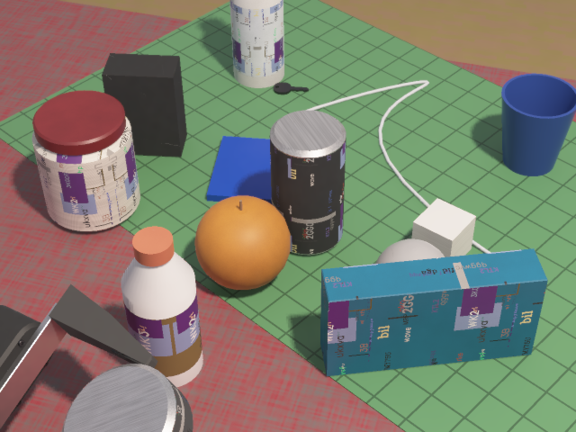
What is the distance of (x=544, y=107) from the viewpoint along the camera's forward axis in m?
1.04

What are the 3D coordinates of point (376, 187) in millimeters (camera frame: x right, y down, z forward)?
(87, -28, 1023)

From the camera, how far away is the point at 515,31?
2.44m

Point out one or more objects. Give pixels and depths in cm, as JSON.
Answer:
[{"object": "cup", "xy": [533, 133], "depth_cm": 98.8}]

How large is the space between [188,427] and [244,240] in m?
0.22

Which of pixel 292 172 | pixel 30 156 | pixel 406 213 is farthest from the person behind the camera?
pixel 30 156

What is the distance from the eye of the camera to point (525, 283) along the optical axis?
2.627 feet

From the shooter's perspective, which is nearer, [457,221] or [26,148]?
[457,221]

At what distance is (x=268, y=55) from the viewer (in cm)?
112.5

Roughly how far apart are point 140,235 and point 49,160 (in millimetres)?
192

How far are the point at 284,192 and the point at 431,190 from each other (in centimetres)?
18.3

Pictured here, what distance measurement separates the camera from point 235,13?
1.10 m

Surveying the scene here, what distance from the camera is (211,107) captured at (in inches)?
44.28

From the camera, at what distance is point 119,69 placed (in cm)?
100.5

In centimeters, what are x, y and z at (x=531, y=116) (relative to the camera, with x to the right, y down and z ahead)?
(22.9, -9.3, 97.3)

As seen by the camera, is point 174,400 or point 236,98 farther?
point 236,98

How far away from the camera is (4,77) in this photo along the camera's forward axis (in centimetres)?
117.3

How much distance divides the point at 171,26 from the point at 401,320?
58.4 cm
